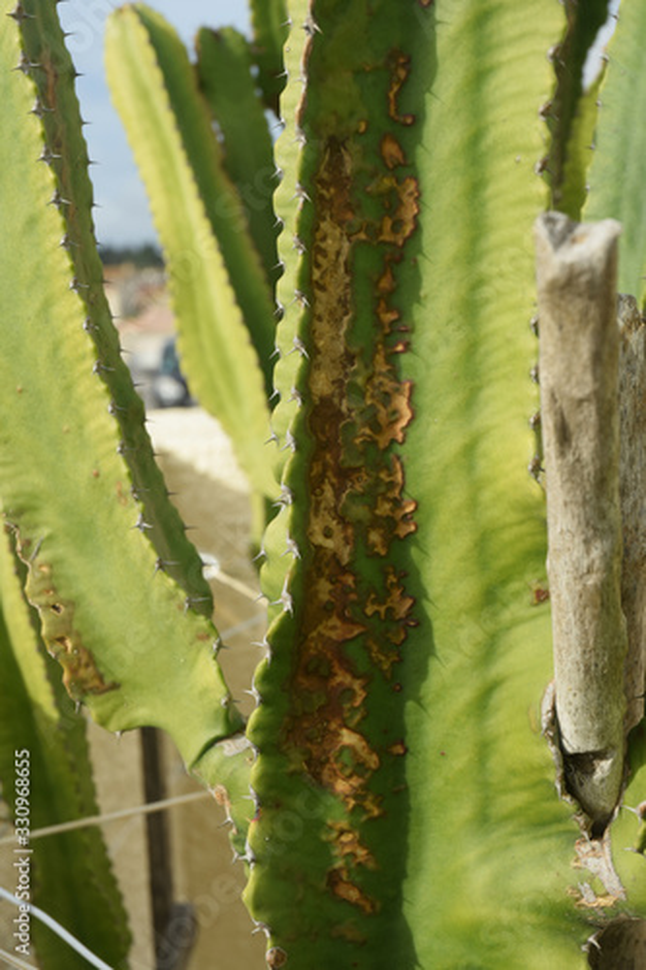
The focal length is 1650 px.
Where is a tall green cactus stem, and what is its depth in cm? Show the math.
Location: (196, 229)
Opposite edges: (134, 8), (266, 493)
Apparent size = sqrt((266 - 134)^2 + (493 - 8)^2) = 503 px
Real size ≈ 27.5 cm
Distance = focal length * real size / apparent size = 1650 * 27.5 / 503 = 90.2 cm
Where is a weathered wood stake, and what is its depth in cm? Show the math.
Location: (582, 499)
Opposite edges: (559, 214), (594, 825)
Apparent size = sqrt((594 - 559)^2 + (825 - 214)^2) = 612 px
Real size ≈ 15.7 cm
Distance = focal length * real size / apparent size = 1650 * 15.7 / 612 = 42.3 cm
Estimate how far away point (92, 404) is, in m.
0.563
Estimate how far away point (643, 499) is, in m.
0.491
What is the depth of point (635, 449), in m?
0.487
